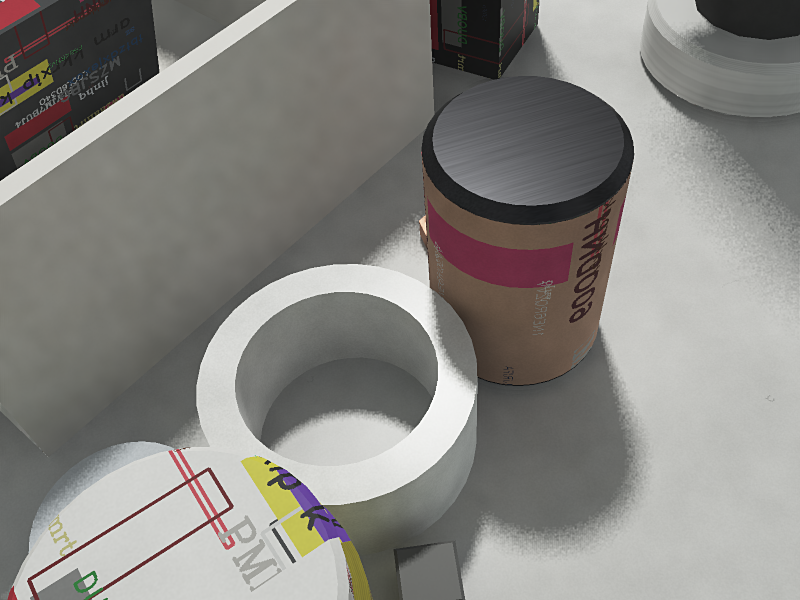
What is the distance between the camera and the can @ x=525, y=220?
about 10.8 in

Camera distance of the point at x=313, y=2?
about 13.5 in

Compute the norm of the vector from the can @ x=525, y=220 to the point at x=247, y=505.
about 5.5 in

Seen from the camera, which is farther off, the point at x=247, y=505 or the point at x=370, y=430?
the point at x=370, y=430

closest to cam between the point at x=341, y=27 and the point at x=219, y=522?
the point at x=219, y=522

